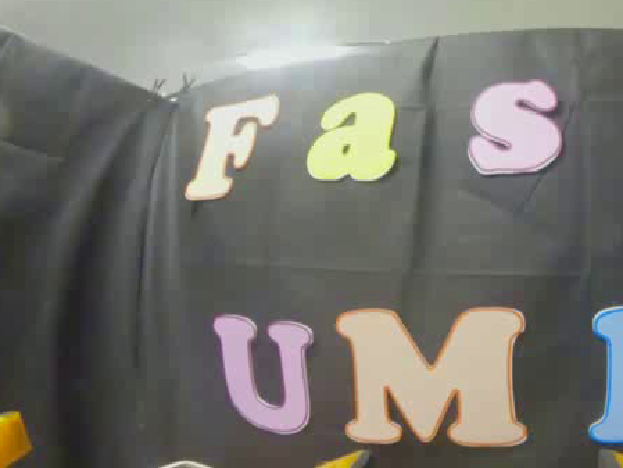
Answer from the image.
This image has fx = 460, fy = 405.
Q: Checking: how far is the point at <368, 331> from my camera right now?
A: About 85.3 centimeters from the camera.
Q: distance camera the point at <171, 432>
A: Estimated at 108.3 centimeters.
Q: Say the depth of the point at <447, 227>.
A: It's 81.4 centimeters away.
Q: If I drew a straight line from the point at <457, 204> to the point at <368, 331>, how long would it be?
A: Just about 32.9 centimeters.
Q: Range to the point at <240, 270>?
A: Roughly 102.8 centimeters.
Q: Taking 100 centimeters as the threshold, is the point at <544, 135> beyond it from the camera? Write 1 for yes and 0 for no.
A: 0
